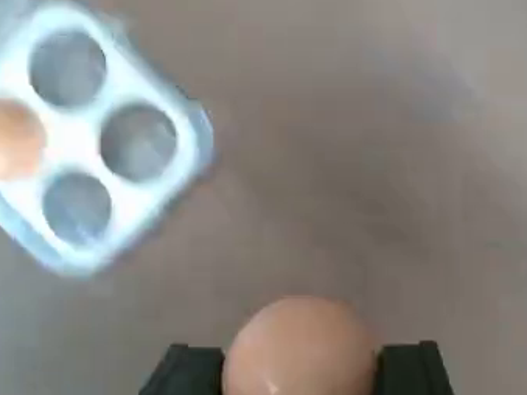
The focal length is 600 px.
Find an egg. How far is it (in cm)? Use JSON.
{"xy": [300, 360], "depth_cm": 12.8}
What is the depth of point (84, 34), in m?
0.276
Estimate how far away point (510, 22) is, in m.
0.278
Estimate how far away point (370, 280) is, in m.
0.309
